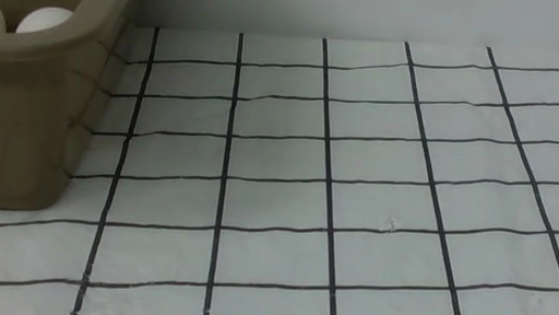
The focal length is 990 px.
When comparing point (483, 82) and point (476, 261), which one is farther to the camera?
point (483, 82)

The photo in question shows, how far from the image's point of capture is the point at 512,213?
1.419 feet

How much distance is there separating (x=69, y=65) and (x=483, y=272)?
0.18 metres

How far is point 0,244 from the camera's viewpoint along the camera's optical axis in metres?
0.41

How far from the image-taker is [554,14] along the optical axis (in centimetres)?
57.2

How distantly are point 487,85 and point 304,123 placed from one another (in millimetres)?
111

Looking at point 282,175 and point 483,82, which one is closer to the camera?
point 282,175

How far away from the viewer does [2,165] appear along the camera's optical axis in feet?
1.36

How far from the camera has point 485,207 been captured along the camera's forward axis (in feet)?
1.44

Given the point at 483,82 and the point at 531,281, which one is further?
the point at 483,82

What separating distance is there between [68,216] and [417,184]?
155 mm

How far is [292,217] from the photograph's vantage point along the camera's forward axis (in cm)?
43.1

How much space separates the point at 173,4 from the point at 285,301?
266 millimetres

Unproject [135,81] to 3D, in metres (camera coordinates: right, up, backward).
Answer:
(-0.076, 0.040, -0.544)

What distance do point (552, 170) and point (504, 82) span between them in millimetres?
96

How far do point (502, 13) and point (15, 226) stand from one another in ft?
1.00

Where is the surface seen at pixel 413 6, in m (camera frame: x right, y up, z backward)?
(0.078, 0.087, -0.580)

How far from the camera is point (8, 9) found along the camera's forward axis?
22.66 inches

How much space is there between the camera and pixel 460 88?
54.0cm

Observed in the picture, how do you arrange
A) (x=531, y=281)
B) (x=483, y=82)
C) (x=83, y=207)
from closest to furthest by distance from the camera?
(x=531, y=281)
(x=83, y=207)
(x=483, y=82)

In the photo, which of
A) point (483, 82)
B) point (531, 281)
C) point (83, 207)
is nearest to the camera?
point (531, 281)

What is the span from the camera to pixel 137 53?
0.57 meters

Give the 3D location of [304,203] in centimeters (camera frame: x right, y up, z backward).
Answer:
(1.1, -2.1, -44.0)
